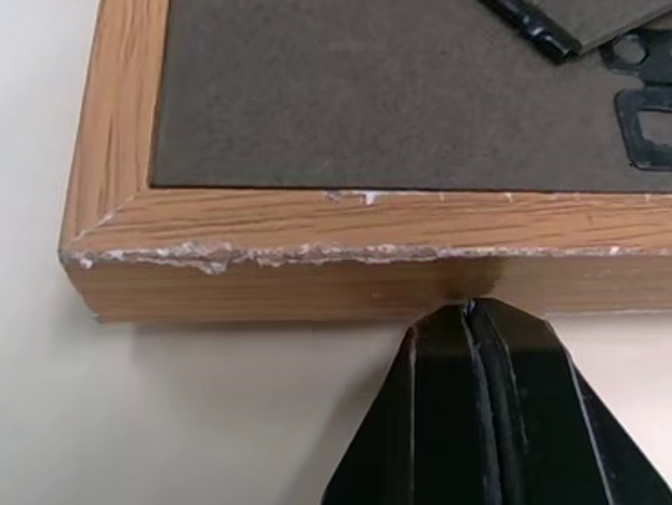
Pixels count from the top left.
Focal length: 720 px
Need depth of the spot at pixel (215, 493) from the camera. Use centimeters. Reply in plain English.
The camera sees the spot at pixel (215, 493) at a depth of 9.9 cm.
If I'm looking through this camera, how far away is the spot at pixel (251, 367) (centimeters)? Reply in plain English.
The distance from the camera to the spot at pixel (251, 367) comes out to 10.5 cm.
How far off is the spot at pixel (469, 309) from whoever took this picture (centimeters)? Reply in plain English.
The distance from the camera to the spot at pixel (469, 309) comes out to 8.2 cm.
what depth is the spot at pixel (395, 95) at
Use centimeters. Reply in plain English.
From the lens, the spot at pixel (395, 95) is about 10.0 cm away.
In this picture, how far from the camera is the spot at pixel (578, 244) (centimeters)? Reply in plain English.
The spot at pixel (578, 244) has a depth from the camera of 8.9 cm.
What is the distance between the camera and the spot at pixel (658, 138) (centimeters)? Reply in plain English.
The estimated depth of the spot at pixel (658, 138) from the camera is 10.0 cm.
